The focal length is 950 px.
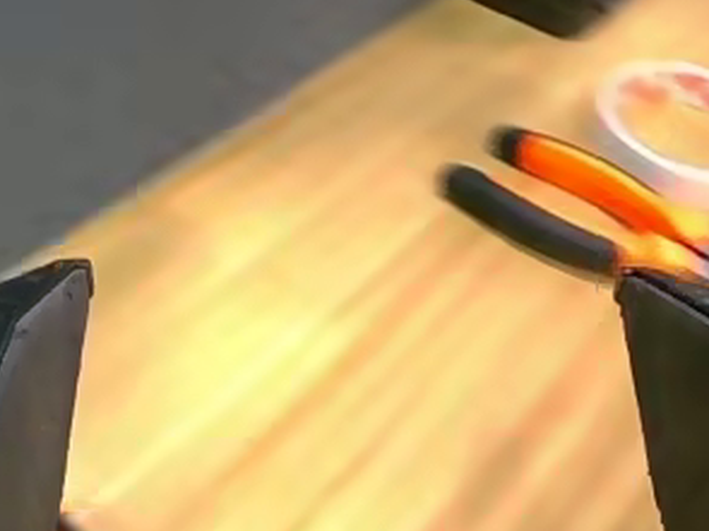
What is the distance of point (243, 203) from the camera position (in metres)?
0.387

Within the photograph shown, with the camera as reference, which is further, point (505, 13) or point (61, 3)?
point (505, 13)

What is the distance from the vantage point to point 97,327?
334 mm

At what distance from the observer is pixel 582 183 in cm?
40.4

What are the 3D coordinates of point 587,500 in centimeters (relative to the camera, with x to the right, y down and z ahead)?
(7.2, 7.3, 30.3)

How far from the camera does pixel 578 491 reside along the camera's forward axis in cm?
30.5

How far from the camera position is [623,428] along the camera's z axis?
324 millimetres

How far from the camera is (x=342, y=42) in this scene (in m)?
0.454

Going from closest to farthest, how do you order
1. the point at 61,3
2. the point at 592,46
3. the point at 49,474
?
the point at 49,474 < the point at 61,3 < the point at 592,46

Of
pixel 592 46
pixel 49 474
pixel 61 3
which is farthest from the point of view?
pixel 592 46

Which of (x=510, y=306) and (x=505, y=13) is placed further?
(x=505, y=13)

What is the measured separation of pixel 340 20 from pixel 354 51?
0.027m

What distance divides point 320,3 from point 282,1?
0.030 metres

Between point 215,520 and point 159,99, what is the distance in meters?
0.165

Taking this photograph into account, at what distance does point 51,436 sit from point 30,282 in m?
0.019

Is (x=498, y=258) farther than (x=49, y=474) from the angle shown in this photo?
Yes

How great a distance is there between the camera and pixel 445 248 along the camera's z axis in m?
0.379

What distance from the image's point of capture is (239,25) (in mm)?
382

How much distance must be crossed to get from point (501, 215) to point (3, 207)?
0.190 m

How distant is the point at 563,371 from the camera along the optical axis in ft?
1.114

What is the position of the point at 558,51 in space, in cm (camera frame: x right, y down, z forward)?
(10.3, -11.0, 49.1)

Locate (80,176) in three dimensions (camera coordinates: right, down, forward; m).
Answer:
(-0.103, -0.033, 0.348)

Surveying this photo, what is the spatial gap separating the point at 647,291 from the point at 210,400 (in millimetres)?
220
